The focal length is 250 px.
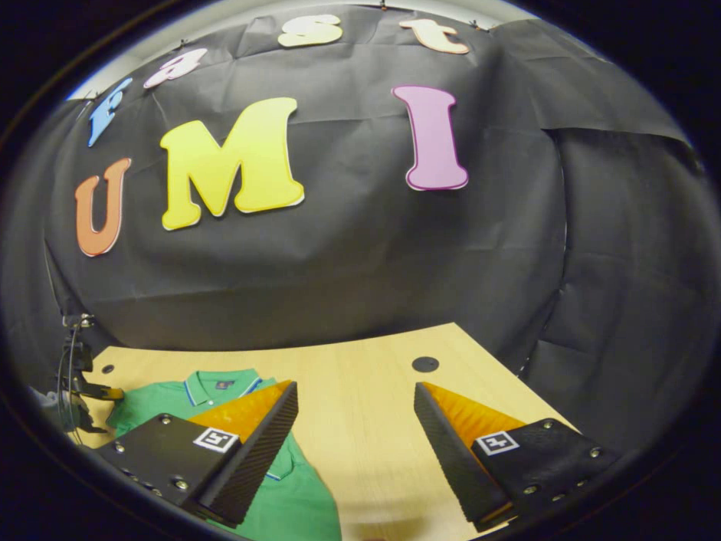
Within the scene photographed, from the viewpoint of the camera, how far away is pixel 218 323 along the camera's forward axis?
1.659 feet

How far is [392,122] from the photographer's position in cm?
45.1

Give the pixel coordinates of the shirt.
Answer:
(296, 501)

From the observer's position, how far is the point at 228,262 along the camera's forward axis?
0.47m

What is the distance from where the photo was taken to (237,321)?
512 millimetres

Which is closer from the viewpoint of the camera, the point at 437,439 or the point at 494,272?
the point at 437,439

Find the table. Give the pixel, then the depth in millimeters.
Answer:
(365,440), 268 millimeters

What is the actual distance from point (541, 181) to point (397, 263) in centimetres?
51.3

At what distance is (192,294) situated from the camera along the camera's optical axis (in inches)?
18.73

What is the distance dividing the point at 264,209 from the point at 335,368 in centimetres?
39.2

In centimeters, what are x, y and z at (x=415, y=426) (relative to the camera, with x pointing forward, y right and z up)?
(28.4, 8.1, -25.6)

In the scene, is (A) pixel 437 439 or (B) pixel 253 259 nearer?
(A) pixel 437 439

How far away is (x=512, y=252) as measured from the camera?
1.804 ft

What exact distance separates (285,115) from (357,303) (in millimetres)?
524

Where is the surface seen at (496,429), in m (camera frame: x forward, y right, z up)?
(0.074, 0.061, -0.079)

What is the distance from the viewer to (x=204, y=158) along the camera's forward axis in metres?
0.43

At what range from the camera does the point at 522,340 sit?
2.059ft

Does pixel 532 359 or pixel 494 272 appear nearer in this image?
pixel 494 272

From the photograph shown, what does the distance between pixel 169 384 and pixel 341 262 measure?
50.2cm
